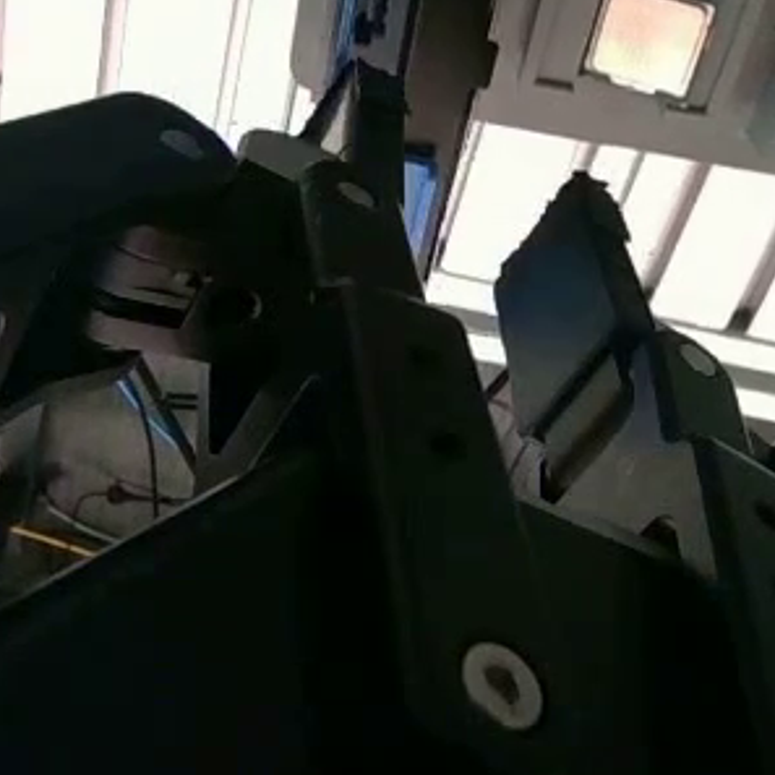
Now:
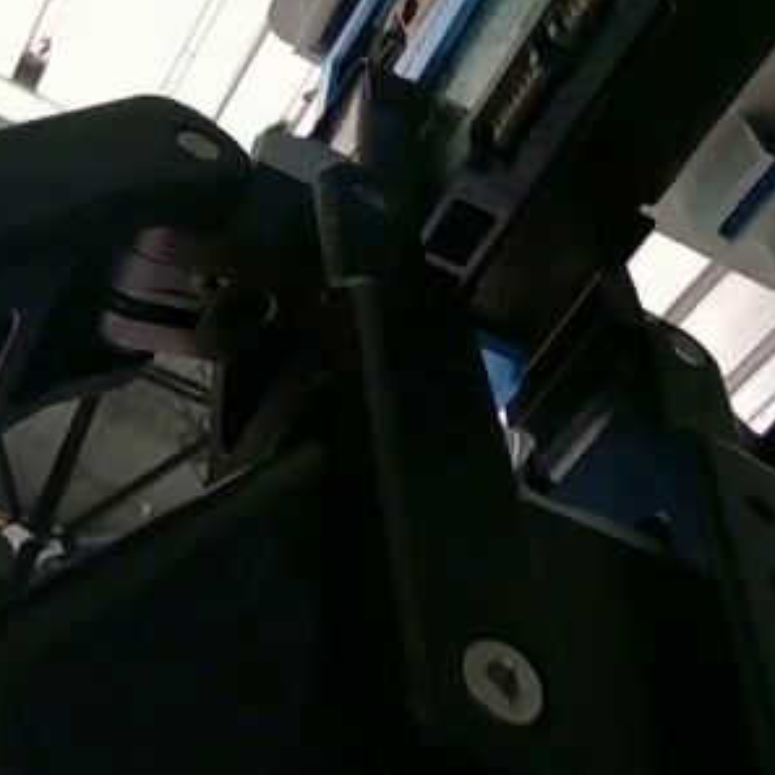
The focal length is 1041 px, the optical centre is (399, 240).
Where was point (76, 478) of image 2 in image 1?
hidden
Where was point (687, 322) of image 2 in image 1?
out of view
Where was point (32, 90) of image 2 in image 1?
hidden
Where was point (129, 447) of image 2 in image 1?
hidden
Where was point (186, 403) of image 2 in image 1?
hidden
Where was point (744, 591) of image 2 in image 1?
on the gripper
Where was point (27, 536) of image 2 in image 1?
hidden
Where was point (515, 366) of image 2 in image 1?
hidden
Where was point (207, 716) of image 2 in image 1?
on the gripper
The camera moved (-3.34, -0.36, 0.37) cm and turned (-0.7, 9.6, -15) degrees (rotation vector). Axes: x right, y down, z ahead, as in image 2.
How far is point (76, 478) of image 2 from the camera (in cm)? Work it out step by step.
In image 1: hidden, so can't triangulate
Depth ≈ 156.3 cm
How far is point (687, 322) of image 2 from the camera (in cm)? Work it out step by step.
In image 1: out of view, so can't triangulate
Depth ≈ 38.6 cm
